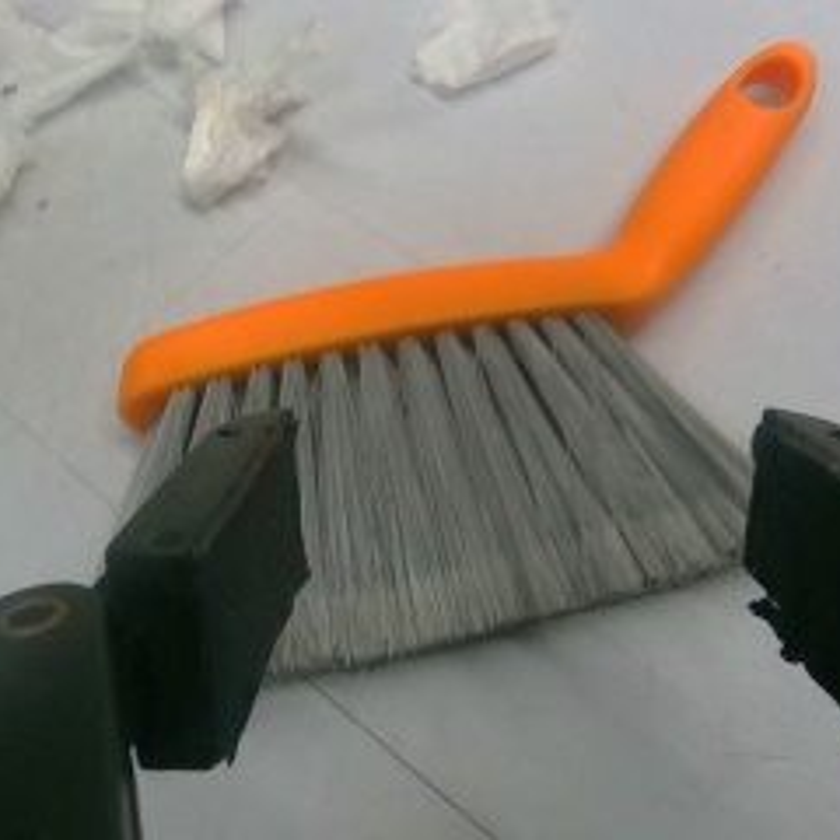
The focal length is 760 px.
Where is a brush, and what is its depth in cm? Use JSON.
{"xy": [523, 484], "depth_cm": 14.9}
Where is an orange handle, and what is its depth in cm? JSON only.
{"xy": [614, 281], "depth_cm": 16.9}
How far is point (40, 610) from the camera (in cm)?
6.7
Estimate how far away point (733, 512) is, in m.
0.147
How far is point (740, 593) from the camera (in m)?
0.153
